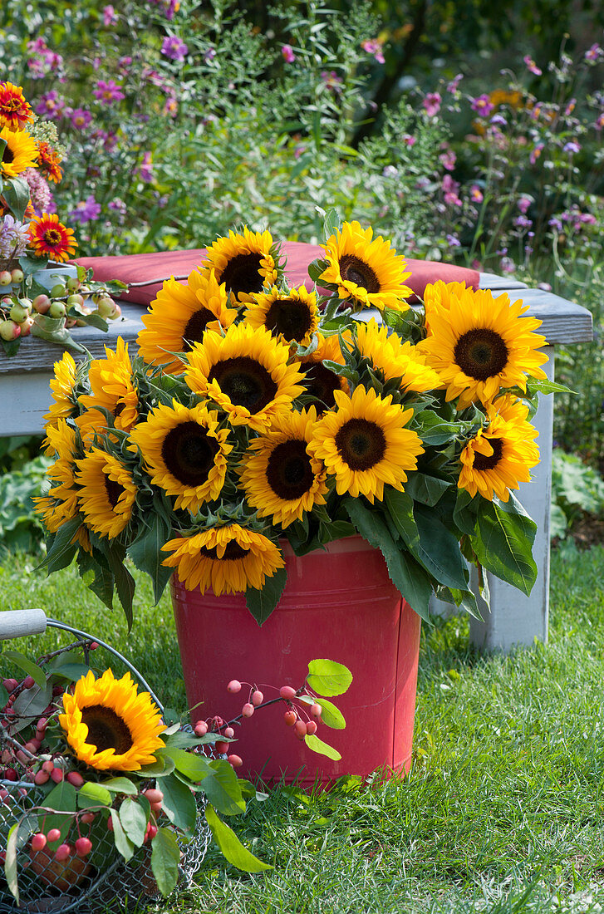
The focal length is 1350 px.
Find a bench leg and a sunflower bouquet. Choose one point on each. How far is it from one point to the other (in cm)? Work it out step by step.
Bench leg: pixel (505, 597), depth ≈ 191.2 cm
Sunflower bouquet: pixel (300, 429), depth ≈ 139.3 cm
Difference in the image plane ≈ 37.1 cm
Depth difference = 191.2 - 139.3 = 51.9 cm
Distance = √(difference in the image plane² + depth difference²) = √(37.1² + 51.9²) = 63.8 cm
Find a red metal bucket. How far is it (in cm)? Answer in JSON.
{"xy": [283, 651], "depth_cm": 146.8}
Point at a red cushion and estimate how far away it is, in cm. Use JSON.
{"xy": [293, 268], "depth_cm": 181.4}
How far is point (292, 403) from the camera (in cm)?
142.8
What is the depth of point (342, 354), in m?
1.411
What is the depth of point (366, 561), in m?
1.457
